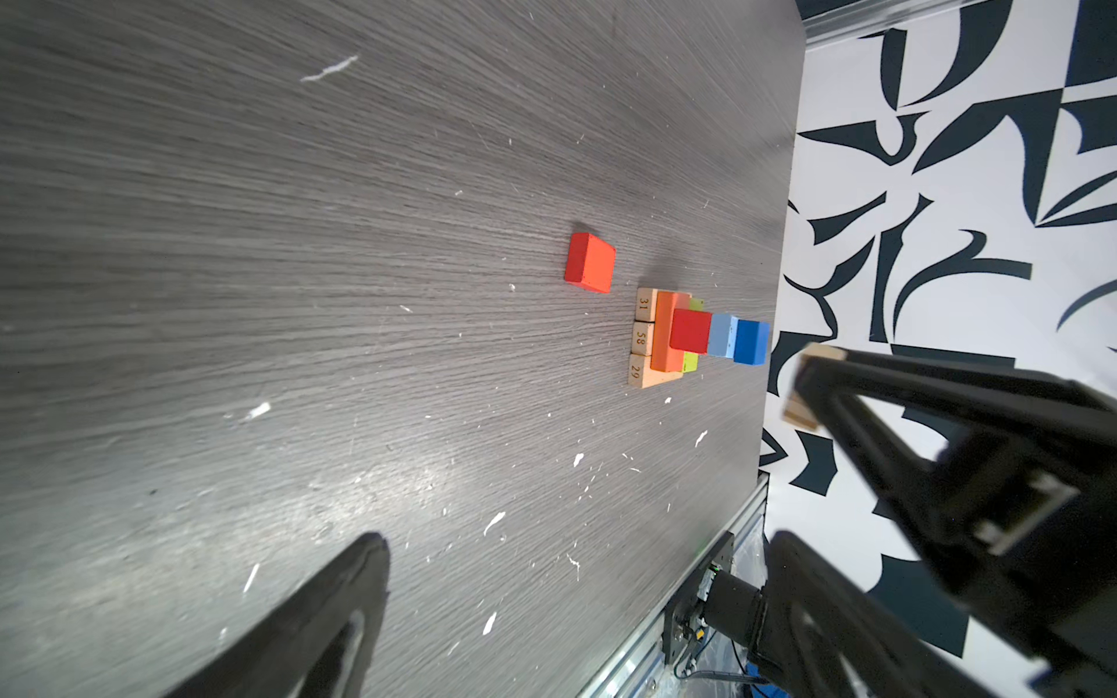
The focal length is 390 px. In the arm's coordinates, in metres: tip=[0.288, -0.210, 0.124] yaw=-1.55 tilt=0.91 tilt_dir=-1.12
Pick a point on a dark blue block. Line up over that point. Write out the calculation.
Dark blue block: at (750, 350)
Going straight down, the gripper lands at: (369, 439)
Error right in the picture: about 0.230 m
Error up in the picture: about 0.013 m
Picture right, in the arm's axes = (cos(yaw), sin(yaw)) = (cos(-1.55), sin(-1.55)) = (0.021, -1.000)
Picture up, in the arm's axes = (-sin(yaw), cos(yaw)) = (1.000, 0.021)
Move = error right * picture right + error up * picture up = 0.230 * (0.021, -1.000) + 0.013 * (1.000, 0.021) = (0.018, -0.230) m
Goal = tip + move = (0.288, -0.210) + (0.018, -0.230) = (0.306, -0.440) m
Length of the move = sqrt(0.018^2 + (-0.230)^2) = 0.231 m
Lined up to begin with (within 0.02 m)? 0.231 >= 0.02, so no
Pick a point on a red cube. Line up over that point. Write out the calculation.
Red cube: at (591, 257)
Going straight down, the gripper lands at: (369, 439)
Error right in the picture: about 0.129 m
Error up in the picture: about 0.074 m
Picture right, in the arm's axes = (cos(yaw), sin(yaw)) = (cos(-1.55), sin(-1.55)) = (0.021, -1.000)
Picture up, in the arm's axes = (-sin(yaw), cos(yaw)) = (1.000, 0.021)
Move = error right * picture right + error up * picture up = 0.129 * (0.021, -1.000) + 0.074 * (1.000, 0.021) = (0.077, -0.127) m
Goal = tip + move = (0.288, -0.210) + (0.077, -0.127) = (0.365, -0.337) m
Length of the move = sqrt(0.077^2 + (-0.127)^2) = 0.149 m
Lined up to begin with (within 0.02 m)? 0.149 >= 0.02, so no
